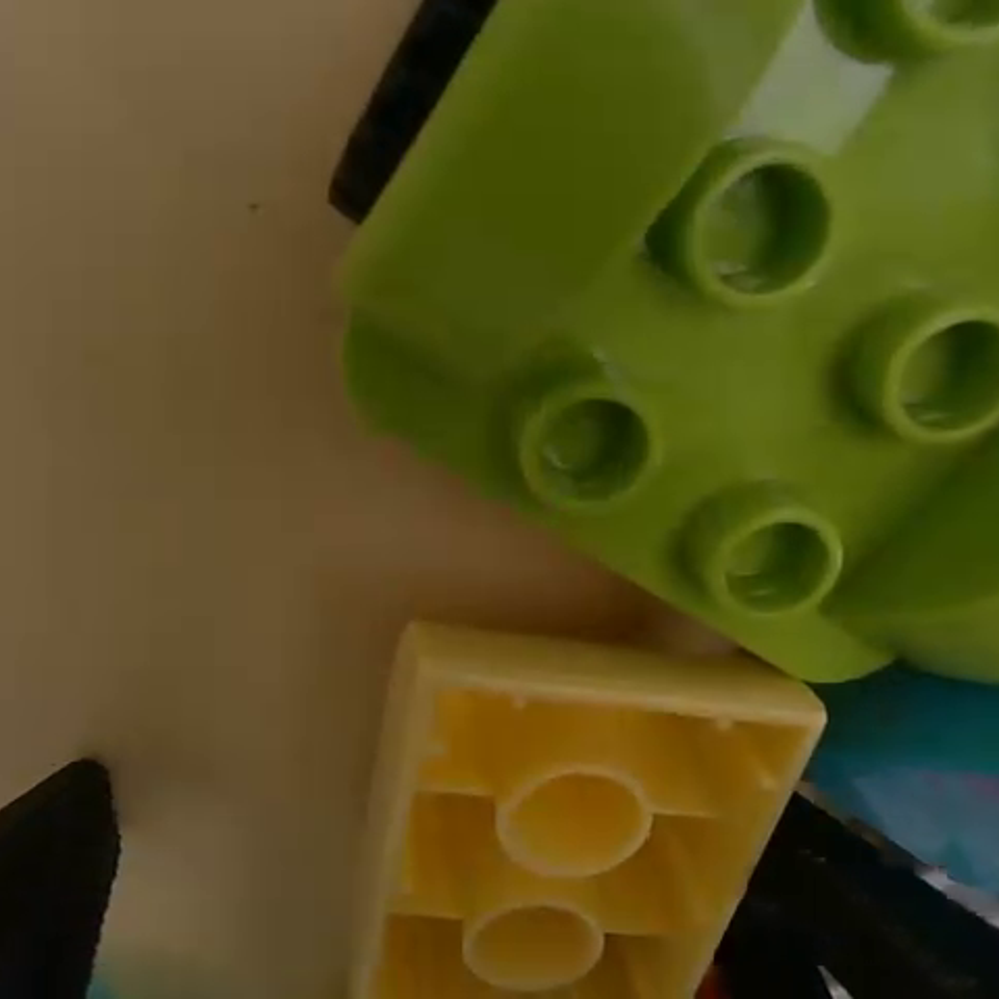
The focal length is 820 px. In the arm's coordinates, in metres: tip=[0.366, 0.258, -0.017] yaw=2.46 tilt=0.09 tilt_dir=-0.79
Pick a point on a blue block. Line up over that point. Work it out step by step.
Blue block: pixel (954, 781)
Going straight down, the gripper lands at: (402, 802)
Error right in the image ~ 0.047 m
Error up in the image ~ 0.024 m
Image right, in the arm's axes = (cos(yaw), sin(yaw)) = (cos(2.46), sin(2.46)) = (-0.777, 0.630)
Image up, in the arm's axes = (-sin(yaw), cos(yaw)) = (-0.630, -0.777)
Move = error right * image right + error up * image up = 0.047 * (-0.777, 0.630) + 0.024 * (-0.630, -0.777) = (-0.052, 0.011) m
Target = tip + move = (0.366, 0.258) + (-0.052, 0.011) = (0.314, 0.269) m
Distance to move = sqrt((-0.052)**2 + 0.011**2) = 0.053 m
Lined up before the move (within 0.02 m)? 0.053 >= 0.02, so no
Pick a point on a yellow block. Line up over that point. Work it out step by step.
Yellow block: pixel (610, 671)
Going straight down, the gripper lands at: (402, 802)
Error right in the image ~ 0.018 m
Error up in the image ~ 0.032 m
Image right, in the arm's axes = (cos(yaw), sin(yaw)) = (cos(2.46), sin(2.46)) = (-0.777, 0.630)
Image up, in the arm's axes = (-sin(yaw), cos(yaw)) = (-0.630, -0.777)
Move = error right * image right + error up * image up = 0.018 * (-0.777, 0.630) + 0.032 * (-0.630, -0.777) = (-0.034, -0.014) m
Target = tip + move = (0.366, 0.258) + (-0.034, -0.014) = (0.332, 0.244) m
Distance to move = sqrt((-0.034)**2 + (-0.014)**2) = 0.037 m
Lined up before the move (within 0.02 m)? 0.037 >= 0.02, so no
